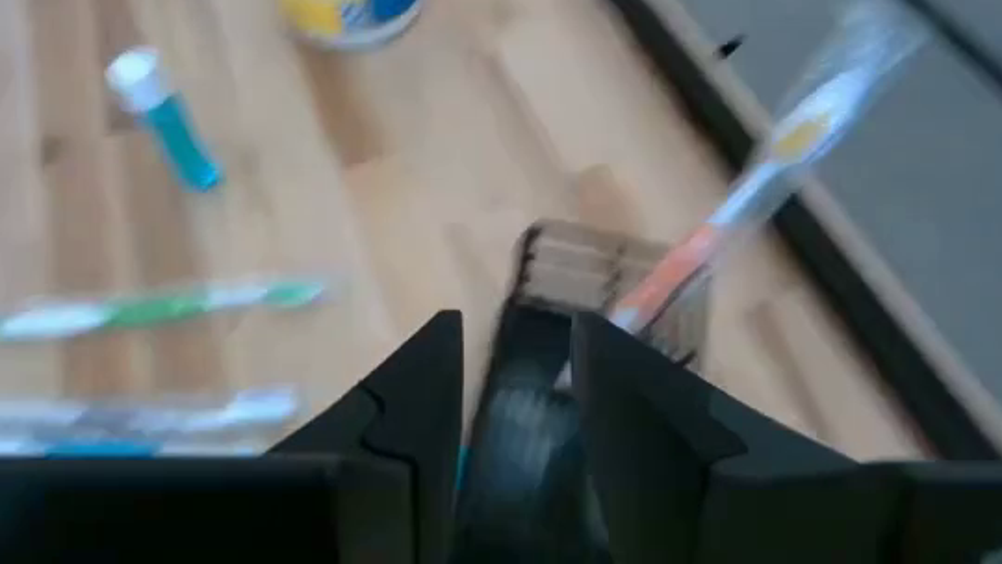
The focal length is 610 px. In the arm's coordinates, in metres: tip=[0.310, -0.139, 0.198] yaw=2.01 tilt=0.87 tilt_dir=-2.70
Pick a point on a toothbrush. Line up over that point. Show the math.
Toothbrush: pixel (54, 320)
Where the gripper would land: (483, 482)
Gap right in the picture ≈ -0.234 m
Gap up in the picture ≈ 0.080 m
Picture right, in the arm's axes = (cos(yaw), sin(yaw)) = (cos(2.01), sin(2.01)) = (-0.425, 0.905)
Picture up, in the arm's axes = (-sin(yaw), cos(yaw)) = (-0.905, -0.425)
Move = gap right × picture right + gap up × picture up = -0.234 × (-0.425, 0.905) + 0.080 × (-0.905, -0.425) = (0.027, -0.246) m
Goal = tip + move = (0.310, -0.139) + (0.027, -0.246) = (0.337, -0.385) m
Length of the move = √(0.027² + (-0.246)²) = 0.247 m
Lined up to begin with (within 0.02 m)? 0.247 ≥ 0.02, so no
